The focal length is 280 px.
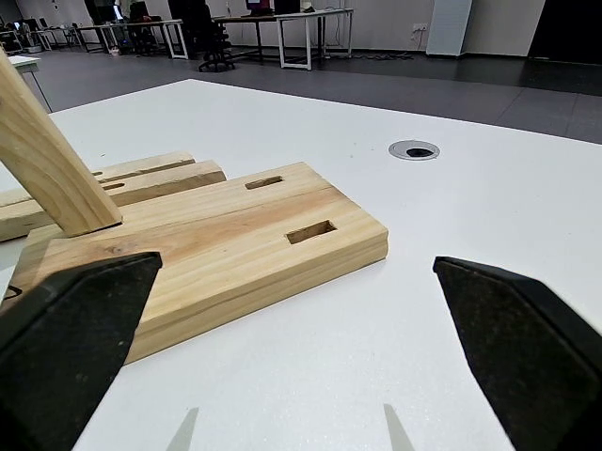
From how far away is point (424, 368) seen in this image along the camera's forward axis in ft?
0.46

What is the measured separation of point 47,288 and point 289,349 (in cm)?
11.4

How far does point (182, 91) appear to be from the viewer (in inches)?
25.25

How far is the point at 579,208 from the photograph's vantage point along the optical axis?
0.23 m

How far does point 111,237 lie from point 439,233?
23.5 centimetres

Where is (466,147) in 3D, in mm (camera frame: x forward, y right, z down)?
(324, 189, -108)

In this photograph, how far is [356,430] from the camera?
12.3 cm

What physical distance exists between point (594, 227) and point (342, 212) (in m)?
0.19

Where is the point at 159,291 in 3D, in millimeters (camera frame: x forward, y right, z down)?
(158, -78, 27)

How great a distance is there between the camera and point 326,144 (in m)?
0.36

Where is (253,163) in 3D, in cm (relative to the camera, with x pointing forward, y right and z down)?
(33.1, -5.4, -9.2)

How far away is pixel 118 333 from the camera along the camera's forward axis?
0.08 meters

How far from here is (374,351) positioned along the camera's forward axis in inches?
5.89

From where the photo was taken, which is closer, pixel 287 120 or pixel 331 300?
pixel 331 300

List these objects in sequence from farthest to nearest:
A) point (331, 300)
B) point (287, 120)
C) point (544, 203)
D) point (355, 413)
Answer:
1. point (287, 120)
2. point (544, 203)
3. point (331, 300)
4. point (355, 413)

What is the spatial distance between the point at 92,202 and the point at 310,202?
0.15m

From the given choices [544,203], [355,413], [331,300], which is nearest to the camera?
[355,413]

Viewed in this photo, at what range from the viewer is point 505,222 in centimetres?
22.2

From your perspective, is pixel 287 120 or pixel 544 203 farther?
pixel 287 120

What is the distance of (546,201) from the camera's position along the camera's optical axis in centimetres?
23.7

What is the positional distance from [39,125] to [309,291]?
18.5 cm

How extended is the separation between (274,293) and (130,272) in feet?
0.32

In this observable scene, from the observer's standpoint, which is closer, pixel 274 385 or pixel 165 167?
pixel 274 385
